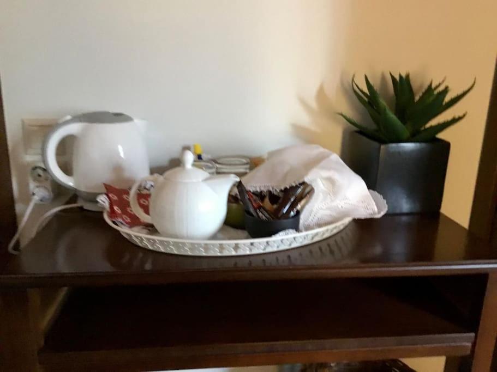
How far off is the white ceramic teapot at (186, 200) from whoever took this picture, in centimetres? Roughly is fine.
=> About 124 cm.
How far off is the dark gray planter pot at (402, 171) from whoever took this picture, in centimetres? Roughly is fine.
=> About 147 cm.
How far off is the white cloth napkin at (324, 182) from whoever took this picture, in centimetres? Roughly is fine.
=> About 136 cm.
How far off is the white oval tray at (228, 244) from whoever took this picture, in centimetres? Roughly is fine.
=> About 125 cm.
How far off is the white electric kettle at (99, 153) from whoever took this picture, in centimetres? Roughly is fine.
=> About 142 cm.
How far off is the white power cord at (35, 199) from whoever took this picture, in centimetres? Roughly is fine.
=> About 153 cm.
